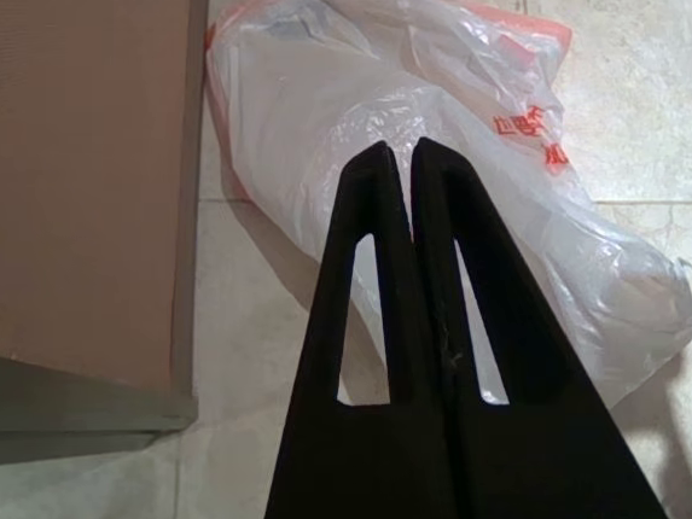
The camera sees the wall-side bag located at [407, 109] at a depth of 614 mm.
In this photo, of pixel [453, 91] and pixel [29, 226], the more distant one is pixel [453, 91].
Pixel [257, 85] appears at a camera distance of 646 mm.
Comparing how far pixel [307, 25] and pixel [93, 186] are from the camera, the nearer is pixel [93, 186].
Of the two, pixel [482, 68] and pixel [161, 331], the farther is pixel [482, 68].
